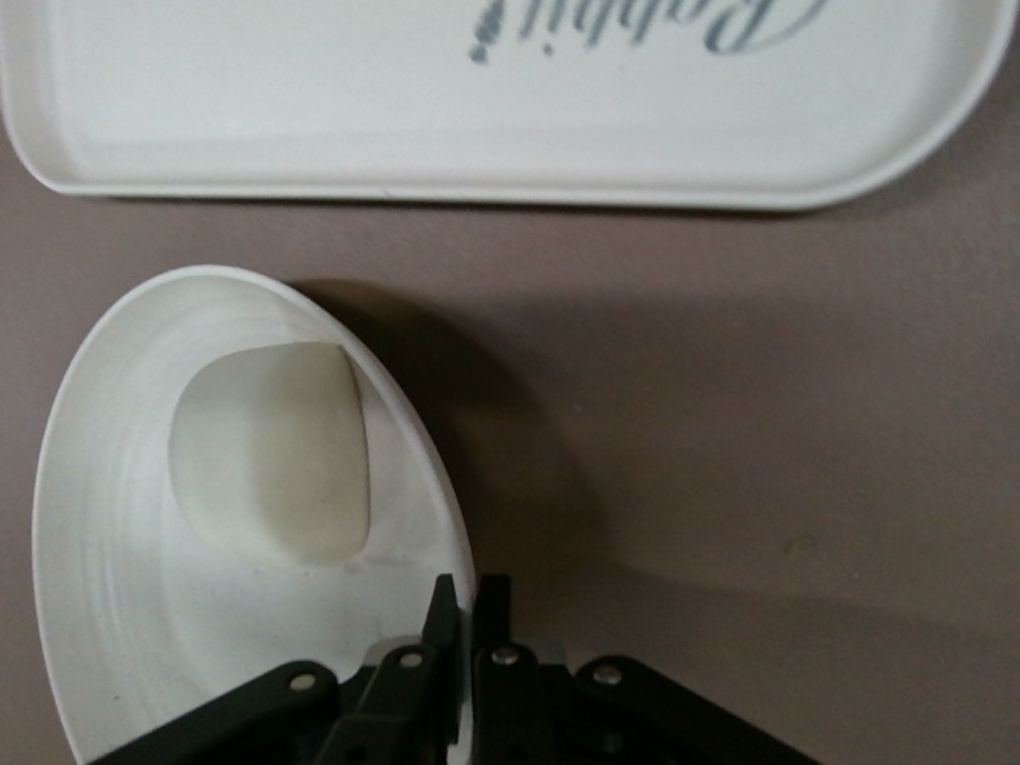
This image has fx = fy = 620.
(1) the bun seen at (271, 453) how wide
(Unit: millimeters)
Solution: About 59 mm.
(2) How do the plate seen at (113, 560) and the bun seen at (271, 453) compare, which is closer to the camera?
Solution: The bun.
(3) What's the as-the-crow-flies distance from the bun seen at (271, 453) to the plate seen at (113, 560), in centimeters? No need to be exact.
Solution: About 10 cm.
